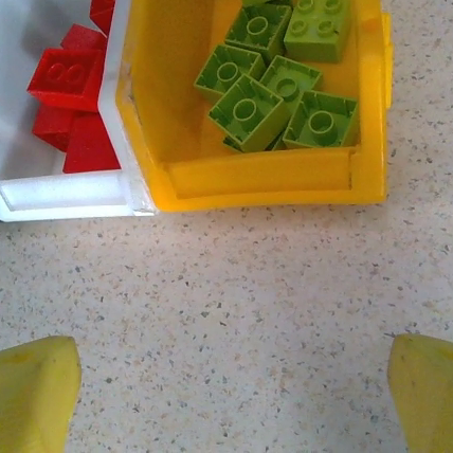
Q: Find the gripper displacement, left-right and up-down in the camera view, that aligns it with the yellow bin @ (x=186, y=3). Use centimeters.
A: To face the yellow bin @ (x=186, y=3) head-on, the hand should translate 2.7 centimetres left and 7.0 centimetres up.
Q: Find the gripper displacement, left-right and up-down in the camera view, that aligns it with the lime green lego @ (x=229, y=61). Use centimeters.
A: To face the lime green lego @ (x=229, y=61) head-on, the hand should translate 0.1 centimetres left and 3.8 centimetres up.
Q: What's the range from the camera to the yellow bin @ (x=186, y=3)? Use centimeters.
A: From the viewpoint of this photo, the yellow bin @ (x=186, y=3) is 25.6 centimetres away.
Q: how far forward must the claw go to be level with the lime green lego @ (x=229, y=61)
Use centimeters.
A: The along-axis distance from the fingertips to the lime green lego @ (x=229, y=61) works out to 19.9 centimetres.
